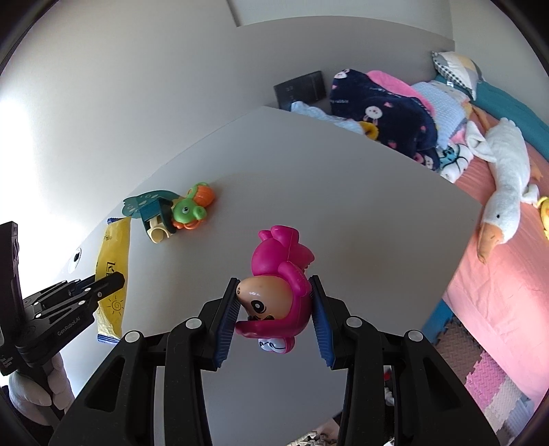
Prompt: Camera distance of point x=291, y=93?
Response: Point x=291, y=93 lies at roughly 46.5 centimeters from the camera.

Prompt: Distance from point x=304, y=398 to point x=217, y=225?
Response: Measured point to point, point x=217, y=225 and point x=304, y=398 are 20.9 centimeters apart.

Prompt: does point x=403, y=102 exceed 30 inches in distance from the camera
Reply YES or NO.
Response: NO

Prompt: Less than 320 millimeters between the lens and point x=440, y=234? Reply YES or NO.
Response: YES

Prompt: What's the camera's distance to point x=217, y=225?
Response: Point x=217, y=225 is at a depth of 25.2 centimeters.

